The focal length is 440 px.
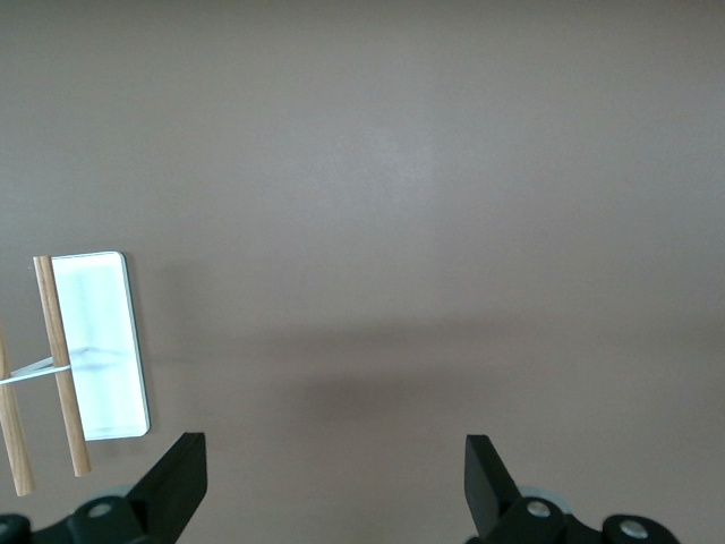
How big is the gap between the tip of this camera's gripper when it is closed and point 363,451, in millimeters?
435

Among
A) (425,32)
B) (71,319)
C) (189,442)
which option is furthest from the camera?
(71,319)

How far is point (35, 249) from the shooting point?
1.814 feet

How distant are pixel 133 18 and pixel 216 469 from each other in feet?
1.877

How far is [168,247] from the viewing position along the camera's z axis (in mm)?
547

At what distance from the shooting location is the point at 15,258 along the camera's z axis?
0.555 metres

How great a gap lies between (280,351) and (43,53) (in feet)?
1.516

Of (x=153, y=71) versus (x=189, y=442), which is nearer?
(x=189, y=442)

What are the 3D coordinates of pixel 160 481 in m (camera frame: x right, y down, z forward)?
(-0.056, 0.055, 0.118)

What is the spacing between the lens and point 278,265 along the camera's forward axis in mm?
546

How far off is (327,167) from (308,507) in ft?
1.446

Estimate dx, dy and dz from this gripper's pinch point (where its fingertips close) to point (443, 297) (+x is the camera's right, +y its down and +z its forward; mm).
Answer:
(106, -37, 380)

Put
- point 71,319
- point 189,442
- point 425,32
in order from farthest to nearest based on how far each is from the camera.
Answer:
1. point 71,319
2. point 425,32
3. point 189,442

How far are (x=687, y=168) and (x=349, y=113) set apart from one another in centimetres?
40.8

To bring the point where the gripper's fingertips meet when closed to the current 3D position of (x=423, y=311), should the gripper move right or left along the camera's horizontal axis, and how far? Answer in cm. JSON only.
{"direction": "right", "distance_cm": 8.1}

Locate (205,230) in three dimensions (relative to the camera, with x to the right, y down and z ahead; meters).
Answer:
(-0.199, -0.057, 0.544)

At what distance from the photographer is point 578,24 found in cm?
50.7

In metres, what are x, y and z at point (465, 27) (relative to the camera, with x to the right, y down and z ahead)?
(0.116, -0.292, 0.511)

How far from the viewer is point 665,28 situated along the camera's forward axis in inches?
19.85

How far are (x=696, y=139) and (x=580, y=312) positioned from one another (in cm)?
24.3

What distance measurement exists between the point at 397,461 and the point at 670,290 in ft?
1.319

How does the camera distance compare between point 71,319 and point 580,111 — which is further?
point 71,319

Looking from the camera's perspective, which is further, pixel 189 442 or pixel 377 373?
pixel 377 373

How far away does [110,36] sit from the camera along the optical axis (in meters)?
0.524

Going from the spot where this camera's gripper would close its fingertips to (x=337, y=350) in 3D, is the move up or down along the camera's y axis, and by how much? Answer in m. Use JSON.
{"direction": "down", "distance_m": 0.031}

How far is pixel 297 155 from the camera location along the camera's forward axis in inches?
20.92

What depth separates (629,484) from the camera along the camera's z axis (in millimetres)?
561
